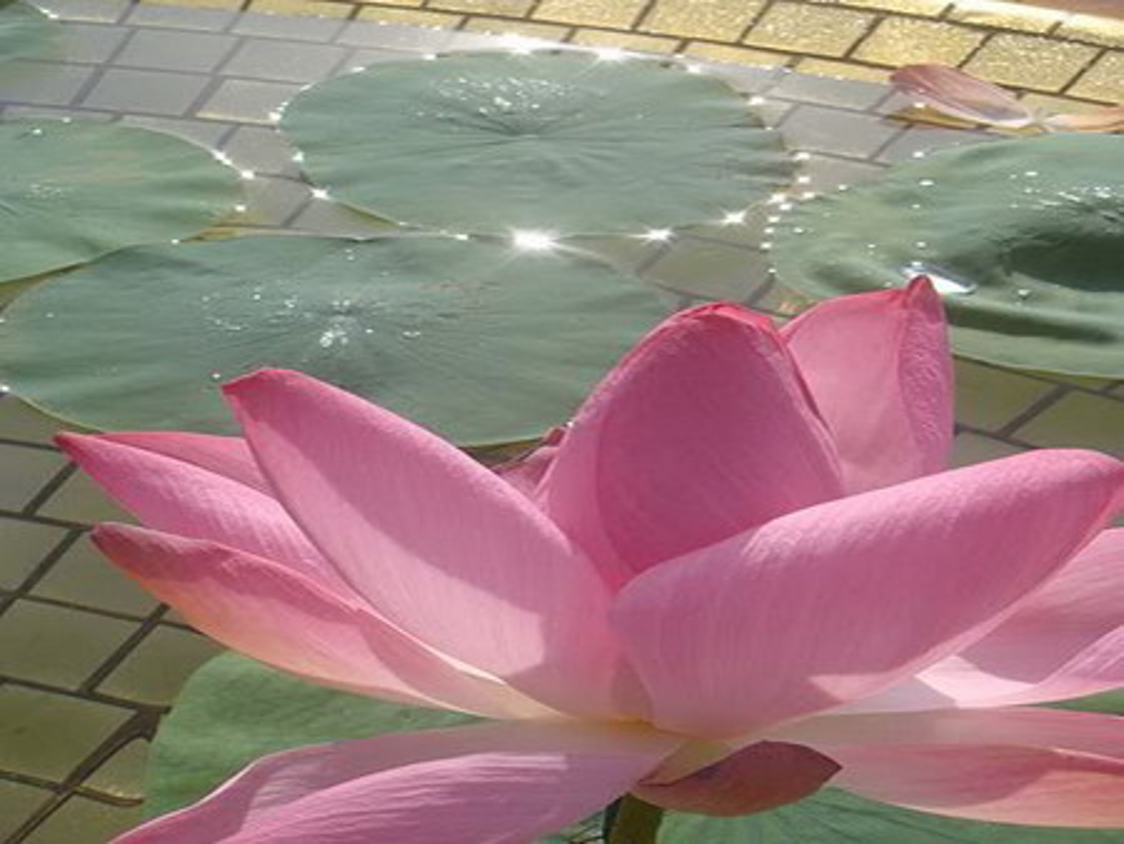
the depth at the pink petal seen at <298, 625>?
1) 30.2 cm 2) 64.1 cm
2
